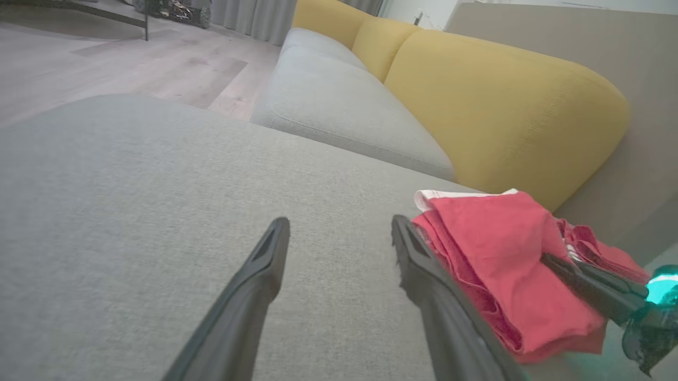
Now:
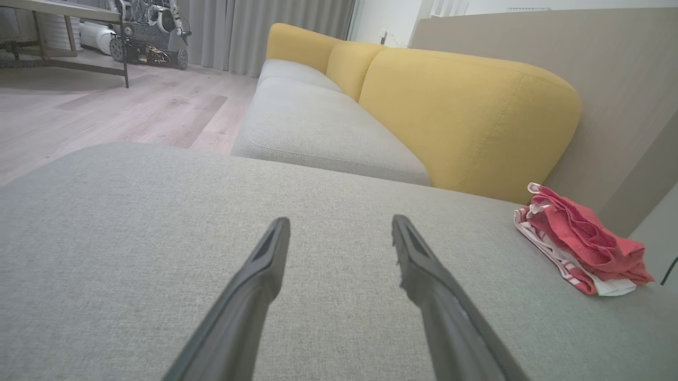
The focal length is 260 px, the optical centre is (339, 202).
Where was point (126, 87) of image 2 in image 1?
[145, 39]
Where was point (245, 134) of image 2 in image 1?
[267, 102]
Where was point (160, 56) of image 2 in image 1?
[183, 12]
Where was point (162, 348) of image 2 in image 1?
[167, 344]
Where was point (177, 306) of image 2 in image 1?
[186, 292]
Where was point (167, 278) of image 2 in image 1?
[177, 256]
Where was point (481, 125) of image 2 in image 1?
[520, 125]
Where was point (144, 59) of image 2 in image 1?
[166, 13]
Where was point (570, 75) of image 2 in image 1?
[620, 84]
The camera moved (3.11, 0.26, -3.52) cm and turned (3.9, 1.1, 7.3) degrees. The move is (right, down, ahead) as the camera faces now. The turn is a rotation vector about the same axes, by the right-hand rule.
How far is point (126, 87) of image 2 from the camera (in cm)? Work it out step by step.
Same point in image 1: (145, 39)
Lens distortion: too large to triangulate
Depth ≈ 175.6 cm
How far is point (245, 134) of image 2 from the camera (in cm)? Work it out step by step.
Same point in image 1: (267, 102)
Lens distortion: small
With the camera's turn undone = (267, 102) rotated by (-3.9, -1.1, -7.3) degrees = (252, 131)
Shift in x = 252 - 245 = 7 px, too small to triangulate
Depth ≈ 67.4 cm
